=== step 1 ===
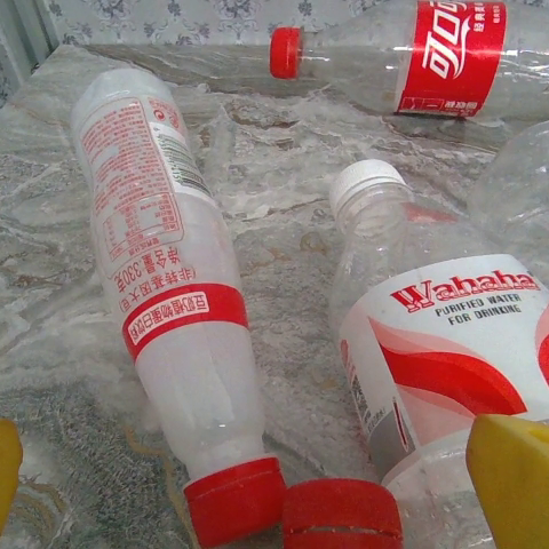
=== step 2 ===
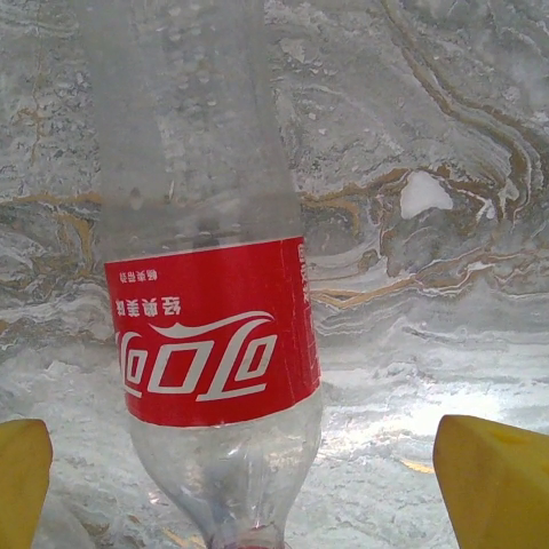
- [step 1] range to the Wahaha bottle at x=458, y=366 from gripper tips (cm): 6.0
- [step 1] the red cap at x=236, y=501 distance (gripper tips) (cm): 4.8
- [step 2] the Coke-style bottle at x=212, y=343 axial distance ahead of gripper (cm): 2.6
